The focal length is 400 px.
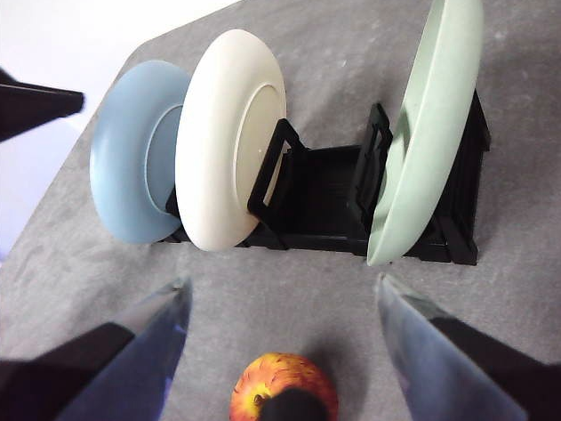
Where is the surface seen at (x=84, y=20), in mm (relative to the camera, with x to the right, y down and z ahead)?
(-441, -428, 912)

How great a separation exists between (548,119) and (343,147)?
0.178m

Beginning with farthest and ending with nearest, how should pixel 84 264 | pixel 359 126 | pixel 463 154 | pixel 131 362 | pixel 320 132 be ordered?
pixel 84 264 → pixel 320 132 → pixel 359 126 → pixel 463 154 → pixel 131 362

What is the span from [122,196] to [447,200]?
10.97 inches

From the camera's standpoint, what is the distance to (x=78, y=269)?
0.618m

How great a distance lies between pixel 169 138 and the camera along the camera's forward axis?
404 mm

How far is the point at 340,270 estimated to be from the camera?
0.366 m

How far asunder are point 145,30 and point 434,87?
3.025 feet

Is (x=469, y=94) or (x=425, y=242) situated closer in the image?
(x=469, y=94)

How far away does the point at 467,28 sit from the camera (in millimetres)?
190

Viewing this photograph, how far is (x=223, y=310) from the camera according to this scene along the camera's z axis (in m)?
0.417

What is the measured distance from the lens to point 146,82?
0.385 m

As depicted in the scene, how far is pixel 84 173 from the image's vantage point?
2.578 feet

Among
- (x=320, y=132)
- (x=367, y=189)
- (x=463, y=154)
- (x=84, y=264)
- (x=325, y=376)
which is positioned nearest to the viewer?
(x=463, y=154)

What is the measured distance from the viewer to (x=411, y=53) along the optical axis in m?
0.455

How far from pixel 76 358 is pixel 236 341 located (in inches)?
12.78

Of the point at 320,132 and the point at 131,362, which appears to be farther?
the point at 320,132

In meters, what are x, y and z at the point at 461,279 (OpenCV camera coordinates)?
(0.137, 0.052, 0.302)

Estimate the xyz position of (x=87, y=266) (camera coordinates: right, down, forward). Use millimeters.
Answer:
(-288, 84, 606)

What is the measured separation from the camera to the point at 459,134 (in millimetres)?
204

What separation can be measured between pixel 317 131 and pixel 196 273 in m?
0.220

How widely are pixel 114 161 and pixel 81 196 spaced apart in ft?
1.440

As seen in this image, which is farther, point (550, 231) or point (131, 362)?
point (550, 231)
